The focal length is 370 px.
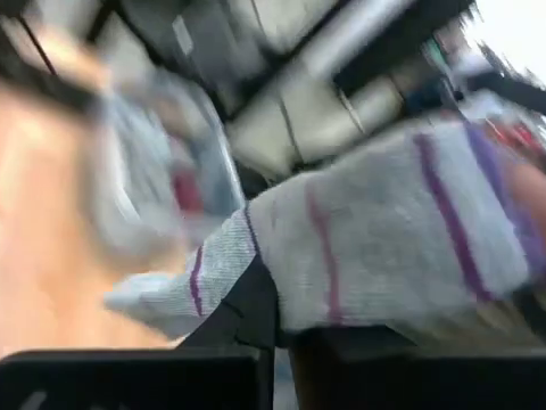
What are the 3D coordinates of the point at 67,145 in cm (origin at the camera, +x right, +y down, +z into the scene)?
(-32.2, -9.4, 55.0)

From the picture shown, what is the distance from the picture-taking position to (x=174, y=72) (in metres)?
0.767

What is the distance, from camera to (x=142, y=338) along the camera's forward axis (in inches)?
18.52

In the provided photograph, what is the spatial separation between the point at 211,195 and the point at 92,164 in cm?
19.0

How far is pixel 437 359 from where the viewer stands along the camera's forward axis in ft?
0.119

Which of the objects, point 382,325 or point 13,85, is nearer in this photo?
point 382,325

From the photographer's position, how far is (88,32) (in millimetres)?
803

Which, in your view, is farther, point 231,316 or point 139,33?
point 139,33

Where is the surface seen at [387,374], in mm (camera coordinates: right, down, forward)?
(13, 20, 44)

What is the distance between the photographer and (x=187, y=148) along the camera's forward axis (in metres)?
0.674

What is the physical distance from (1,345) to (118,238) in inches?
7.21

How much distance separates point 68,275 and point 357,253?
462mm

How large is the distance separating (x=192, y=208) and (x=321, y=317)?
535 mm

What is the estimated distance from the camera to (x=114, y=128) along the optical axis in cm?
56.8

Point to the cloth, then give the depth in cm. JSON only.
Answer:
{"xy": [375, 251], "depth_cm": 8.4}

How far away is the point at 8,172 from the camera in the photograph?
458 mm

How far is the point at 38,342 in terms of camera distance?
0.381 m

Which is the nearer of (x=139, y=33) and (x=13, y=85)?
(x=13, y=85)
